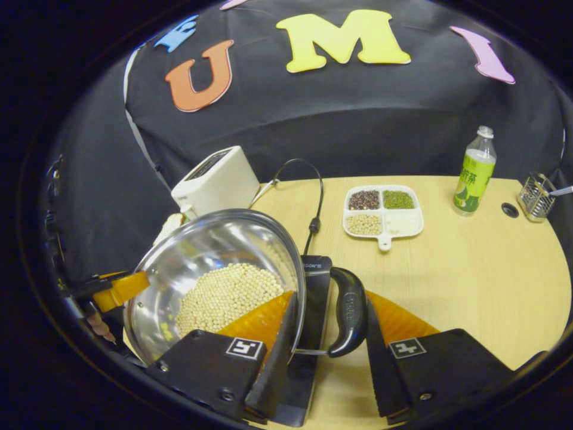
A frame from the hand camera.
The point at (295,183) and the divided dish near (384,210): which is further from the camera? The point at (295,183)
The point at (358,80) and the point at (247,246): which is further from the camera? The point at (358,80)
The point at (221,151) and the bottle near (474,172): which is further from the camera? The point at (221,151)
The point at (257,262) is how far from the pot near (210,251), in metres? 0.076 m
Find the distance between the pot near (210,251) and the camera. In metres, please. 0.256 m
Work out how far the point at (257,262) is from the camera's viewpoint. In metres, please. 0.233 m
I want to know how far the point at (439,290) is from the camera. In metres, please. 0.200 m
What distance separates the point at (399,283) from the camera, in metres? 0.240 m
